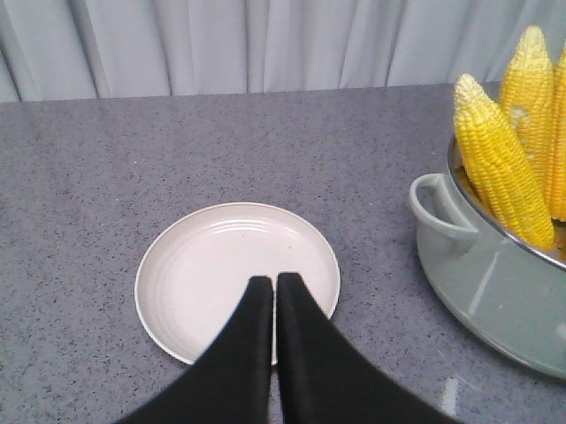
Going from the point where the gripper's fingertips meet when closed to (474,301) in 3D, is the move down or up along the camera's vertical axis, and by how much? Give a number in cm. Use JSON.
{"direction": "down", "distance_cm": 6.0}

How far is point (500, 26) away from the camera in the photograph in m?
0.731

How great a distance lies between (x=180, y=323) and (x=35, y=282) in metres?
0.168

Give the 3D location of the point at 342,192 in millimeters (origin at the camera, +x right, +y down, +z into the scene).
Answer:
(91, -2, 565)

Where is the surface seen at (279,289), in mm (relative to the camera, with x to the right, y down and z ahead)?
(2, 23, 105)

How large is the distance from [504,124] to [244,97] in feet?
1.537

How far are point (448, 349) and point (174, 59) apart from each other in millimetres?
578

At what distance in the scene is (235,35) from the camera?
694 millimetres

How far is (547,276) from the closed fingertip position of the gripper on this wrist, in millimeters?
273

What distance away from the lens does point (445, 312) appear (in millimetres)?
432

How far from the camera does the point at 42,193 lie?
562mm

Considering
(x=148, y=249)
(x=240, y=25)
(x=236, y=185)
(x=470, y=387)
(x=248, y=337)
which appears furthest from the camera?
(x=240, y=25)

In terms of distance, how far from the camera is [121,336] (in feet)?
1.349

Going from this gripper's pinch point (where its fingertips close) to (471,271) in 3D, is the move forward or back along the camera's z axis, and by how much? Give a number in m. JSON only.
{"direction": "forward", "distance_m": 0.240}

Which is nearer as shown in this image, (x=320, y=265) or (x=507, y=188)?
(x=507, y=188)

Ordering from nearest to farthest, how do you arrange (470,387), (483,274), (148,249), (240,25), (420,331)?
(483,274), (470,387), (420,331), (148,249), (240,25)

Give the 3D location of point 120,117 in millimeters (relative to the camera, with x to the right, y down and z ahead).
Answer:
(-239, -119, 696)

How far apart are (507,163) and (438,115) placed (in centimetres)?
36.9

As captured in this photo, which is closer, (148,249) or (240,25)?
(148,249)

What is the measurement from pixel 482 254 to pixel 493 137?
0.307 feet

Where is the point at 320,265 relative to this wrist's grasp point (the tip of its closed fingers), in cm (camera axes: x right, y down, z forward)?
(4.9, 4.4, 33.2)

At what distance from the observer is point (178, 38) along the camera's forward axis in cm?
69.7

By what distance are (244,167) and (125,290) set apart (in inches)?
9.10

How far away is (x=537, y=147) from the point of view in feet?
1.328

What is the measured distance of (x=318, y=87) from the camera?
2.533 ft

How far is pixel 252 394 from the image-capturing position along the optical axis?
0.066 meters

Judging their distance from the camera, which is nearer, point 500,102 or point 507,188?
point 507,188
